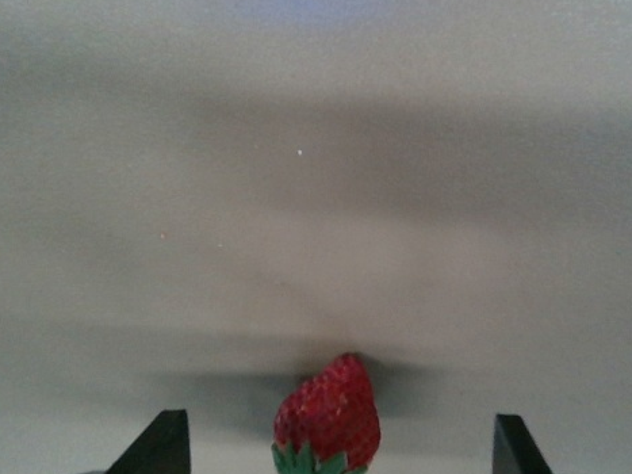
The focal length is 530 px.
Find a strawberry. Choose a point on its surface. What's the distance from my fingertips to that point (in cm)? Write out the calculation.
Where the fingertips would meet: at (346, 424), depth: about 16.4 cm
Strawberry: at (328, 427), depth: about 14.8 cm
Ahead = object depth - fingertip depth = 14.8 - 16.4 = -1.6 cm
Right of the fingertips: about -0.4 cm
Down from the fingertips: about -0.5 cm
Distance = sqrt(ahead^2 + right^2 + down^2) = sqrt((-1.6)^2 + (-0.4)^2 + (-0.5)^2) = 1.7 cm
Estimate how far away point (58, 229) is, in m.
0.145
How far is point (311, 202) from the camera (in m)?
0.146
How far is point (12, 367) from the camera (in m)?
0.160
